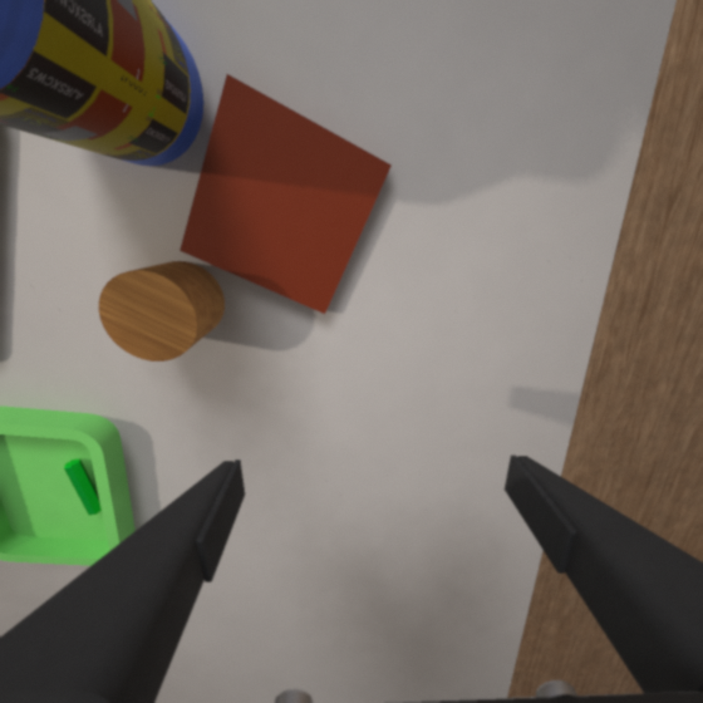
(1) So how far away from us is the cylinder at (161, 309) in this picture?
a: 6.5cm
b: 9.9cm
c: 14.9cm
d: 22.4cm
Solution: c: 14.9cm
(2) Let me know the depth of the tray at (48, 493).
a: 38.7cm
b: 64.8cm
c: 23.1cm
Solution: c: 23.1cm
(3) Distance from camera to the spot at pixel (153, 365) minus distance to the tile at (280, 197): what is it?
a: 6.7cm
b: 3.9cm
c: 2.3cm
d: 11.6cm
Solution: b: 3.9cm
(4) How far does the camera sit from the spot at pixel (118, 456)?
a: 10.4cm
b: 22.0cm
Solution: b: 22.0cm
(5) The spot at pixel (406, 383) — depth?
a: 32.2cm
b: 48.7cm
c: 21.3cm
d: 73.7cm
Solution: c: 21.3cm
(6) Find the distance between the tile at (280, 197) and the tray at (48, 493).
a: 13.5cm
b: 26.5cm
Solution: b: 26.5cm
